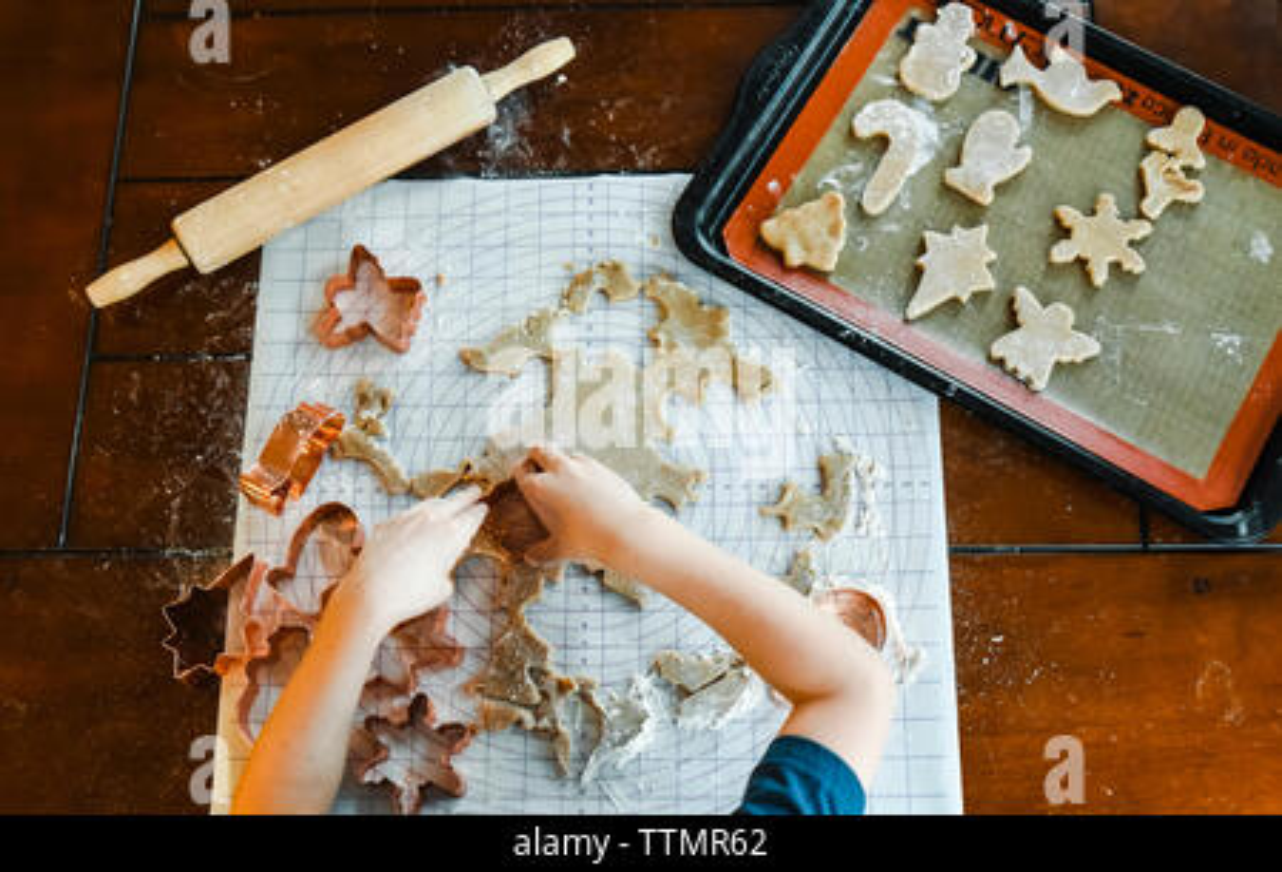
Estimate the distance that separates the wooden rolling pin at x=331, y=169 and the white cutting mat at x=716, y=434. In feet, please.

1.1

Guess how far the white cutting mat is from the lens. In feet, please.

4.1

how far away is the wooden rolling pin from the camera in this shot
In feet, please.

4.1

In this photo, does the surface at x=836, y=688 lie less than 2 feet from the point the shot was taken from?

No

